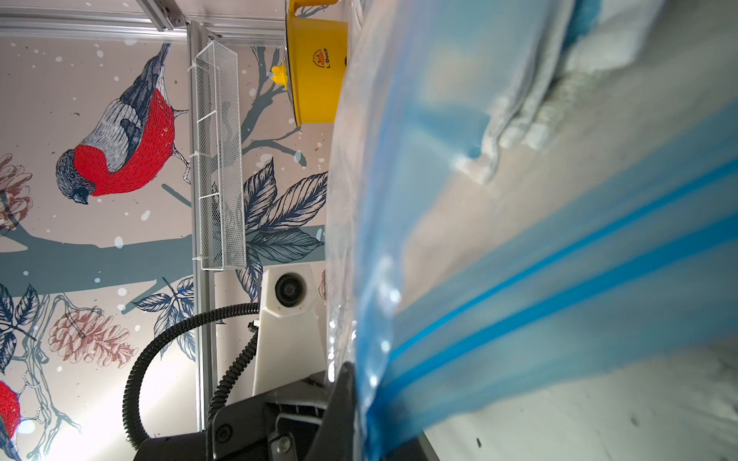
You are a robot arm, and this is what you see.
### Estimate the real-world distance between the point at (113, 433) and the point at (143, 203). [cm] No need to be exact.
Around 47 cm.

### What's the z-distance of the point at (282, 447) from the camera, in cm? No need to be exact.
Around 13 cm.

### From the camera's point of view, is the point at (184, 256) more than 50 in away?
No.

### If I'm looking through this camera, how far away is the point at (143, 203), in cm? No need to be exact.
Around 60 cm.

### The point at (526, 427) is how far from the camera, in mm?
Around 128 mm.

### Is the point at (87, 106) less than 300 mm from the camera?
No.

